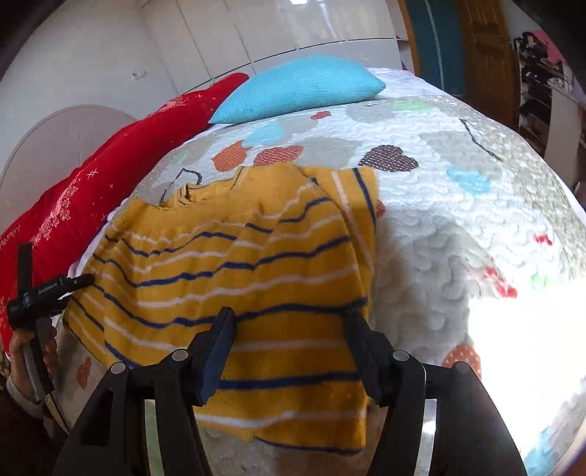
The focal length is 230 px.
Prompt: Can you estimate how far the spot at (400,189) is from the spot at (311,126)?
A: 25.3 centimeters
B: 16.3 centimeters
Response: A

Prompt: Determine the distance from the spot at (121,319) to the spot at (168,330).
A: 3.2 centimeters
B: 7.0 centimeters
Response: B

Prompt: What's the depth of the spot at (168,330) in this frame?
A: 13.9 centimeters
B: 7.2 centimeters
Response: A

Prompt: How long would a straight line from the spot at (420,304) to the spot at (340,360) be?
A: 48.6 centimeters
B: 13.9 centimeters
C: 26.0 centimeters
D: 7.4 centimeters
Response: D

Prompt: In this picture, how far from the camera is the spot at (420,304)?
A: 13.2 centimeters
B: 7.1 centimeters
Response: A

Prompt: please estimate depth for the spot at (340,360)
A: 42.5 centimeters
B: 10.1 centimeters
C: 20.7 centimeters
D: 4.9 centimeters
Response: B

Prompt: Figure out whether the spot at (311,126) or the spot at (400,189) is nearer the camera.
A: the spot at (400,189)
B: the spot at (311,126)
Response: A

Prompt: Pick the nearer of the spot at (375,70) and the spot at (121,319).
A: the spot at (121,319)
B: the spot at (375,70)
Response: A

